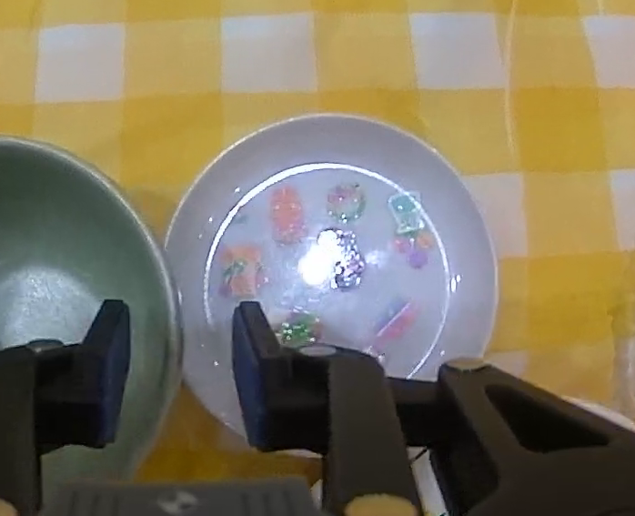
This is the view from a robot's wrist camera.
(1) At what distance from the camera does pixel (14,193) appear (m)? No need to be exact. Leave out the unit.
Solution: 0.15
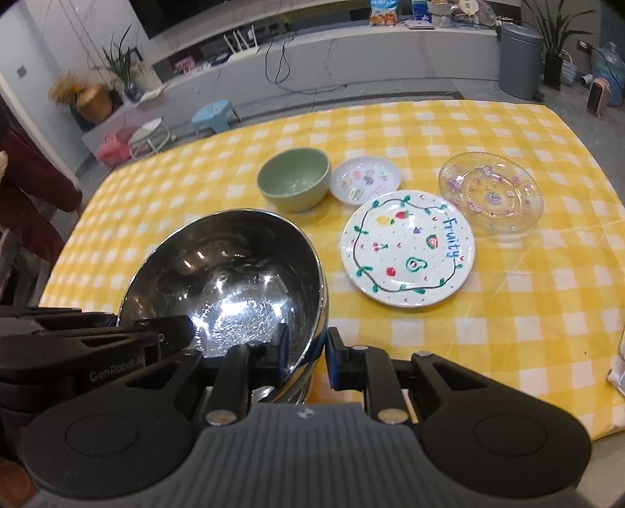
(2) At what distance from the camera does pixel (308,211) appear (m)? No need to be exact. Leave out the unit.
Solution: 0.39
